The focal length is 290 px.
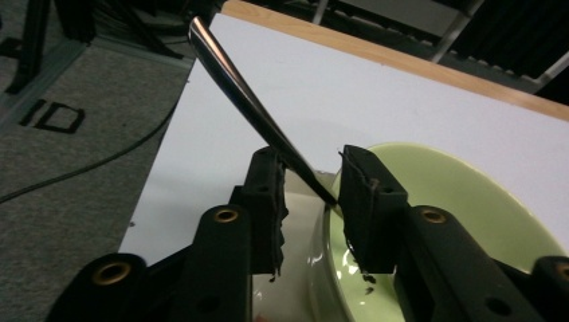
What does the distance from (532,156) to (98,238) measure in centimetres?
85.3

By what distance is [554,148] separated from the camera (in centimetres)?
34.8

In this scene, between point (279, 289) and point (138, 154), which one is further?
point (138, 154)

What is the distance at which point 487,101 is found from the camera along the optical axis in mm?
374

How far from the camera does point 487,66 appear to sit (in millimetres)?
2174

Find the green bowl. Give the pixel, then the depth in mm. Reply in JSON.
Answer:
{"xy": [458, 201], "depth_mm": 160}

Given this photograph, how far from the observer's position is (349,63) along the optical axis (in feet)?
1.06

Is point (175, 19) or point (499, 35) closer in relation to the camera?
point (175, 19)

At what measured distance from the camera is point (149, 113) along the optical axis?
99.3 cm

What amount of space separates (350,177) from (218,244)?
4.9cm

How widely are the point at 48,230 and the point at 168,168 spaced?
72.7 centimetres

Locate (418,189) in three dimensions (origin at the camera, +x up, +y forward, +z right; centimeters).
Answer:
(-1.6, 16.2, 7.4)

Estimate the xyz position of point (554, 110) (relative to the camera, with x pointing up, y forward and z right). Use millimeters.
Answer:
(84, 478, 447)

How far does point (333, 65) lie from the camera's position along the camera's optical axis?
31.1 centimetres

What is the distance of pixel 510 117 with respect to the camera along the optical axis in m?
0.36

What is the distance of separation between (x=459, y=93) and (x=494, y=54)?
2.28 metres

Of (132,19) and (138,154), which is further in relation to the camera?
(132,19)

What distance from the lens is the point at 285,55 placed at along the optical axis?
0.963 feet

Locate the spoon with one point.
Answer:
(247, 109)
